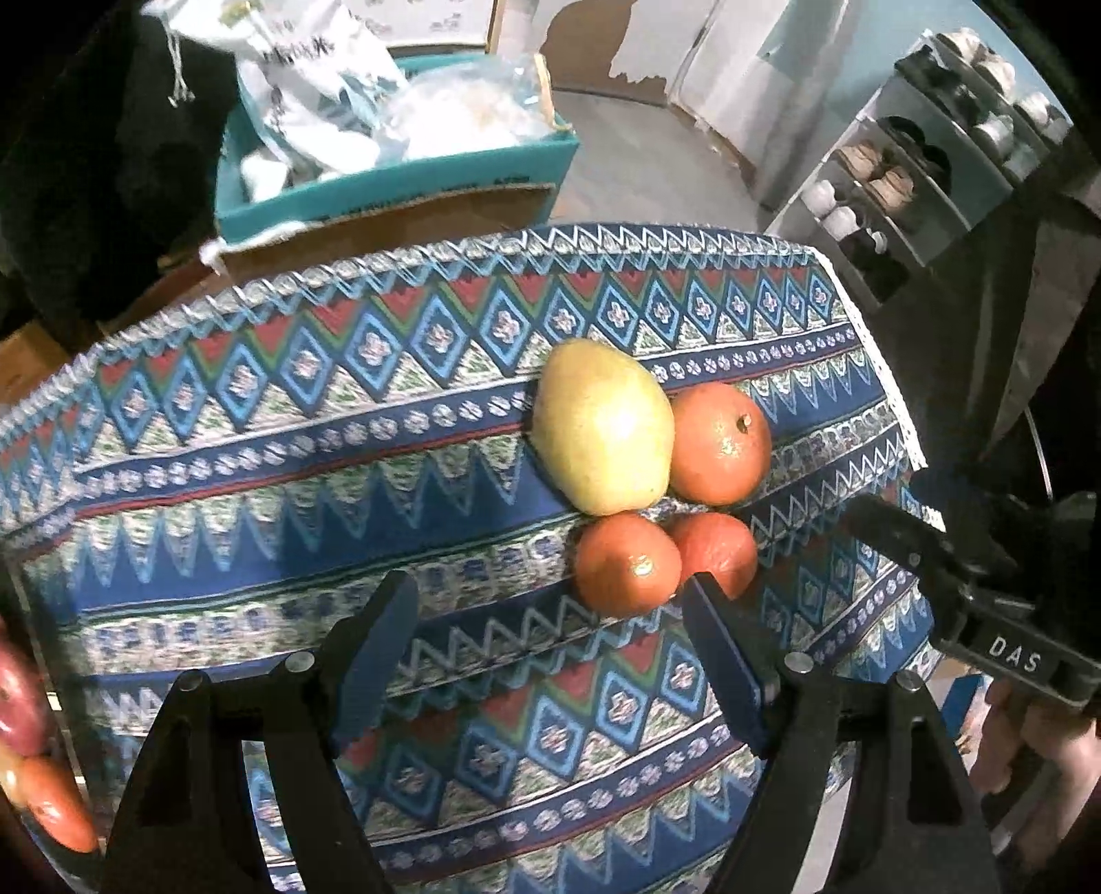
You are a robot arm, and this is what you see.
**Question:** Tell me the width of the yellow-green fruit near (602, 426) in the real world. In millimeters, please.
**Answer:** Approximately 61 millimeters.

**Question:** Work out how far the yellow-green fruit near (602, 426) is from the camera's viewpoint. In millimeters, please.
**Answer:** Approximately 166 millimeters.

